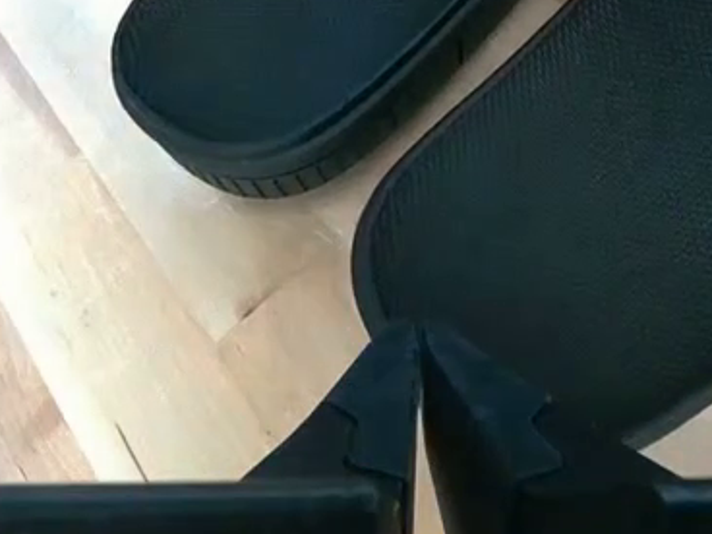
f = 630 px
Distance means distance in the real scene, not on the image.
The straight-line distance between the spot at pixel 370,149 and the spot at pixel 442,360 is 0.084 metres.
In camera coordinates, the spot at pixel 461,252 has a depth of 0.138 metres.
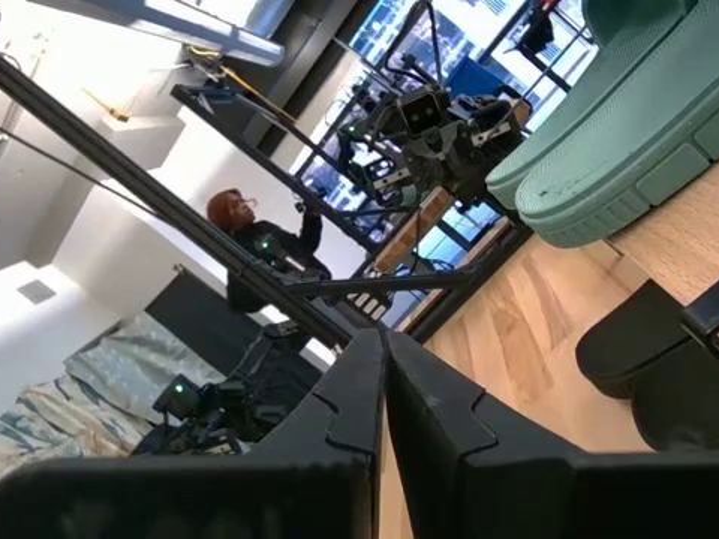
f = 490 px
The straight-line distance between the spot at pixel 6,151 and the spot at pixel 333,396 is 3.783 metres.
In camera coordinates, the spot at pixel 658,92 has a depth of 0.215 metres.
